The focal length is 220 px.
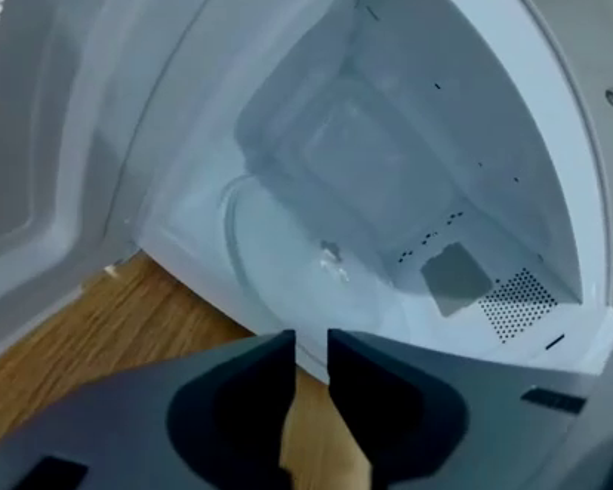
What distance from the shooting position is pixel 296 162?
1.055 ft

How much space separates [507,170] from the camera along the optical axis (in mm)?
167

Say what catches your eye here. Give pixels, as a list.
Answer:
- clear glass turntable plate (364,271)

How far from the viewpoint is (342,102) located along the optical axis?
0.884 ft

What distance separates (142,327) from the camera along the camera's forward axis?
0.391ft

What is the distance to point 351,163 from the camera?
31.7 centimetres

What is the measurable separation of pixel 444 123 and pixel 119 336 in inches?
13.33

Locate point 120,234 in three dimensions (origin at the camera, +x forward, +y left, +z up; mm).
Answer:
(96, 96, 3)

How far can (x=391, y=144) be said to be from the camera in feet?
0.953

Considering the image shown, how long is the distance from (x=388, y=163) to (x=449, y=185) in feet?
0.345

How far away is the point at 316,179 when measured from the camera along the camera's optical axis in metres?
0.337

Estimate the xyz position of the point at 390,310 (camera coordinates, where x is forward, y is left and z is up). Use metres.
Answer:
(0.270, -0.105, -0.084)

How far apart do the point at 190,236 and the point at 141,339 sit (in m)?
0.072

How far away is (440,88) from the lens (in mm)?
155

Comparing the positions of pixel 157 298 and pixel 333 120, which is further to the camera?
pixel 333 120

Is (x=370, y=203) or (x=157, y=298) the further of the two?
(x=370, y=203)

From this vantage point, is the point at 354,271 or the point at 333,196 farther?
the point at 333,196

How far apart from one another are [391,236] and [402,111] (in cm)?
20.5
